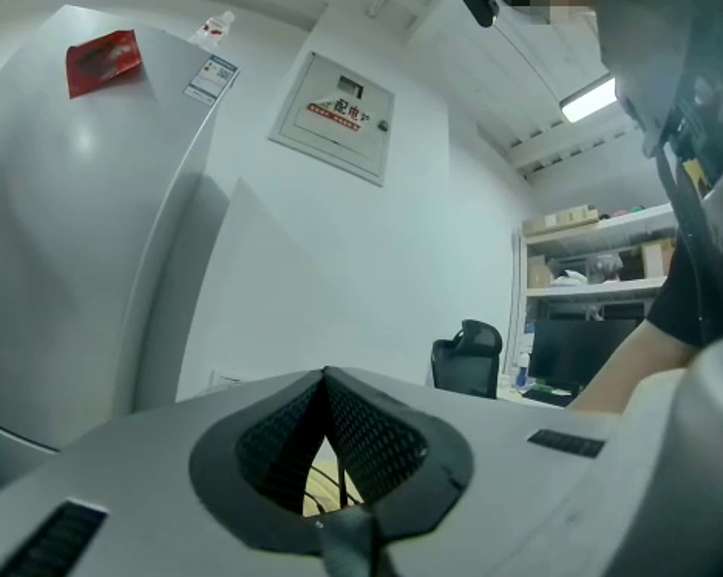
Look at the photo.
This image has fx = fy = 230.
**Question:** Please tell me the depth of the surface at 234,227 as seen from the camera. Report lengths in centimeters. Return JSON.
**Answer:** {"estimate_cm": 60.9}

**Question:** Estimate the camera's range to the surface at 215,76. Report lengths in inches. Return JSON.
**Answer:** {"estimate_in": 11.5}

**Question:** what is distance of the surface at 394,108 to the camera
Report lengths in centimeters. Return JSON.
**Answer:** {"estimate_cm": 92.6}

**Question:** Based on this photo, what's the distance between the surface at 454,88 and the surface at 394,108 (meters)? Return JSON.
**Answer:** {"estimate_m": 1.055}

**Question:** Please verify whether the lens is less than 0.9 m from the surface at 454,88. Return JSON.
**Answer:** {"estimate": false}

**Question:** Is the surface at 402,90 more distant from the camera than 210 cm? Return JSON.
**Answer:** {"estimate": false}

